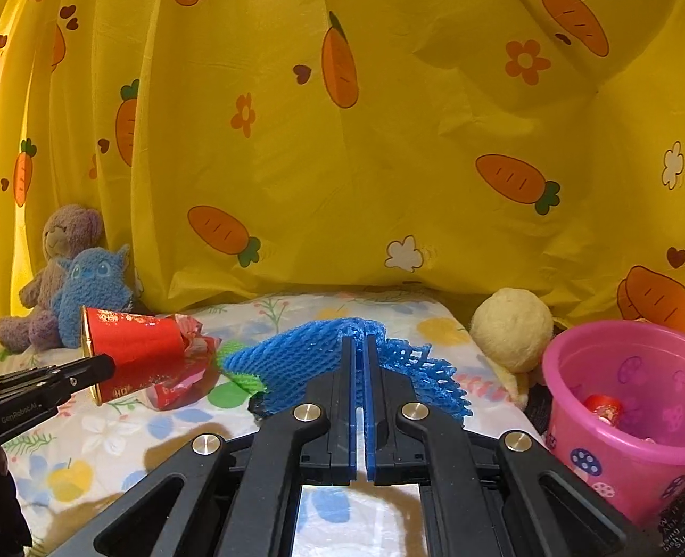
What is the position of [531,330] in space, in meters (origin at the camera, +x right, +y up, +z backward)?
(0.283, -0.081, -0.432)

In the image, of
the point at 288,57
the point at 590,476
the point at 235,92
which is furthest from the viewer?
the point at 235,92

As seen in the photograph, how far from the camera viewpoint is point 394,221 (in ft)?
1.620

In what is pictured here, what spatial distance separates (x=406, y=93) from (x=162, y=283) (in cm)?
55.5

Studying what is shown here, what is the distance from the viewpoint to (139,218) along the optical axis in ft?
1.663

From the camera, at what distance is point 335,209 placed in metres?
0.495

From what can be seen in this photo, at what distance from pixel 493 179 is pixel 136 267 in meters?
0.696

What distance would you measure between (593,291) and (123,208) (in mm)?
958

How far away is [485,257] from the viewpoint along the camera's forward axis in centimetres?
55.2

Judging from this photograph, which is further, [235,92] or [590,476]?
[235,92]

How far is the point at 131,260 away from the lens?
0.582 meters

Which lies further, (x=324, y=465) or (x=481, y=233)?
(x=481, y=233)

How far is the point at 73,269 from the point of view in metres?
0.505

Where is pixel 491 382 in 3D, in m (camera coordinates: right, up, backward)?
(0.173, -0.123, -0.343)

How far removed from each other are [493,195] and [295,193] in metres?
0.350

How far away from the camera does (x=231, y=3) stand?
435 mm

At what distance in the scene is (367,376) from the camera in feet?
0.328
